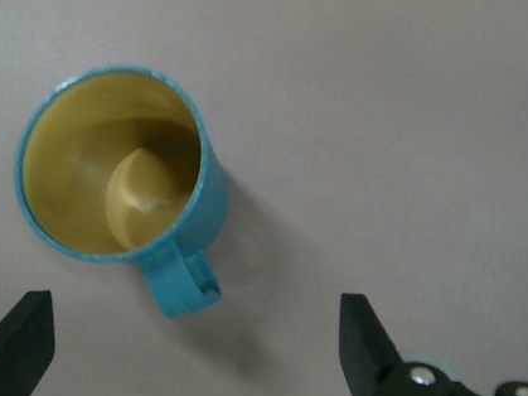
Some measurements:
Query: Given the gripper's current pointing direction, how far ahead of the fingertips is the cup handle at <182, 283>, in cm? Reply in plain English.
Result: Moving straight along its axis, the tool tip reaches the level of the cup handle at <182, 283> after 2.8 cm.
